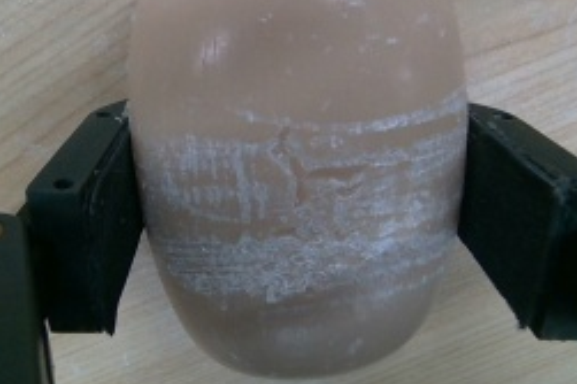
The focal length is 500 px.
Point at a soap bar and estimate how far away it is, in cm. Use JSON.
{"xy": [297, 86], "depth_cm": 6.5}
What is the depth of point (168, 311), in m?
0.119
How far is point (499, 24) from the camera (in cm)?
9.8
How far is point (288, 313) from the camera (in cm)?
7.8
